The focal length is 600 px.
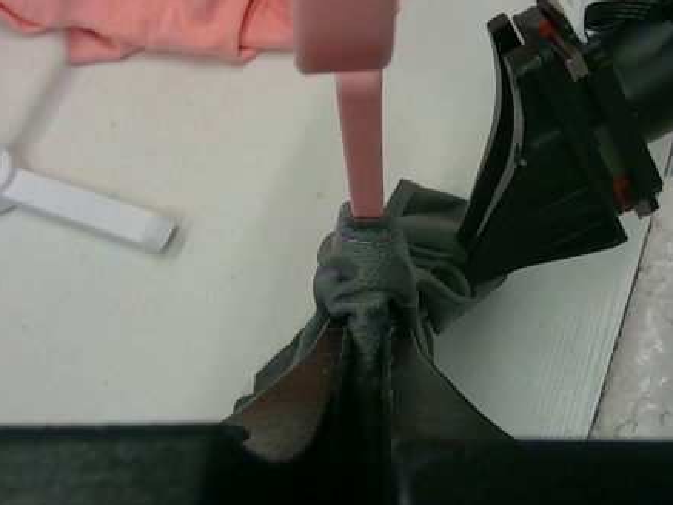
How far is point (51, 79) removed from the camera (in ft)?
1.99

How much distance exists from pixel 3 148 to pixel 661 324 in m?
0.57

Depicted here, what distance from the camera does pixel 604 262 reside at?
465 millimetres

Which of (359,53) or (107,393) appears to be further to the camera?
(107,393)

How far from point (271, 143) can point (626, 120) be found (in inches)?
14.30

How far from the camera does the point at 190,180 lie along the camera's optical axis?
55.0cm

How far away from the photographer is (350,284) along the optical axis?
0.408 feet

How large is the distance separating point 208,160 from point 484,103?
252mm

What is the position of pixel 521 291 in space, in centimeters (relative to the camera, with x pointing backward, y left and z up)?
(-47.0, -14.8, -3.2)

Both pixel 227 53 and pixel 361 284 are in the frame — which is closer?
pixel 361 284

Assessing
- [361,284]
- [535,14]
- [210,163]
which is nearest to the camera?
[361,284]

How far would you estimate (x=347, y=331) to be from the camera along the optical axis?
0.12 m

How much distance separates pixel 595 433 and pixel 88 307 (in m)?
0.42

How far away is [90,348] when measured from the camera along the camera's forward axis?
0.52 m

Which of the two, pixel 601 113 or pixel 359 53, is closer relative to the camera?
pixel 359 53

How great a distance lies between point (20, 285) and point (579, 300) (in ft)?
1.55

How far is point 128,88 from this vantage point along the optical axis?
0.59 meters

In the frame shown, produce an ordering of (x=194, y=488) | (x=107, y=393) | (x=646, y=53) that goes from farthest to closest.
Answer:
1. (x=107, y=393)
2. (x=646, y=53)
3. (x=194, y=488)

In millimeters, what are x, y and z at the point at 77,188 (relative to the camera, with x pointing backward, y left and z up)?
(-542, 222, 55)

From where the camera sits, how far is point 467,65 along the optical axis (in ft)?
1.77

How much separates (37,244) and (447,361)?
0.37 m

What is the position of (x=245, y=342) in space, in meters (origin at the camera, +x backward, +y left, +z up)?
(-0.497, 0.072, -0.073)

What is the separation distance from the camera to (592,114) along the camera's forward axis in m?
0.24
